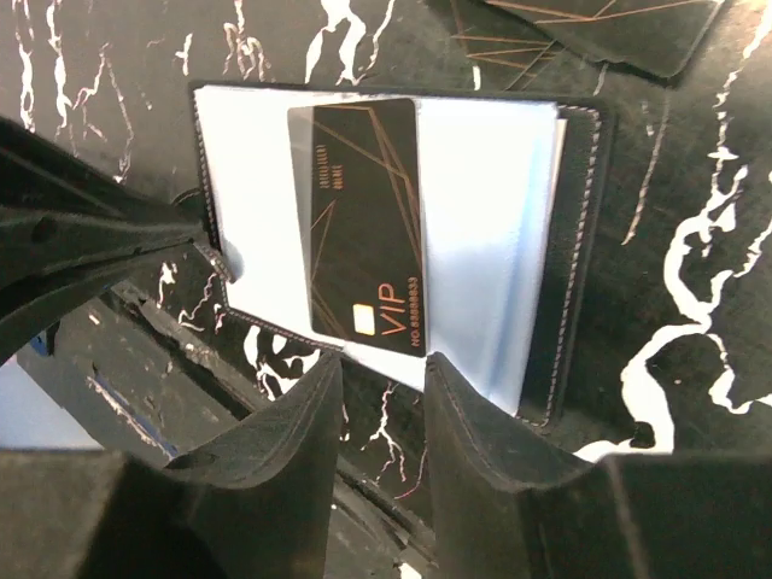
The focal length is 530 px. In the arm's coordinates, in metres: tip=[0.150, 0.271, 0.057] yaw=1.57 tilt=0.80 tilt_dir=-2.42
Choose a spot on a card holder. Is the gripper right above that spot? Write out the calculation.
Card holder: at (566, 216)
Going straight down, the gripper lands at: (440, 324)
Offset right in the image ≈ 0.038 m
Offset up in the image ≈ 0.040 m
Image right, in the arm's axes = (cos(yaw), sin(yaw)) = (cos(1.57), sin(1.57)) = (0.001, 1.000)
Image up, in the arm's axes = (-sin(yaw), cos(yaw)) = (-1.000, 0.001)
Move = offset right × image right + offset up × image up = 0.038 × (0.001, 1.000) + 0.040 × (-1.000, 0.001) = (-0.040, 0.038) m
New position = tip + move = (0.150, 0.271) + (-0.040, 0.038) = (0.110, 0.309) m
Length of the move = √((-0.040)² + 0.038²) = 0.055 m
Lined up (within 0.02 m)? 0.055 ≥ 0.02, so no
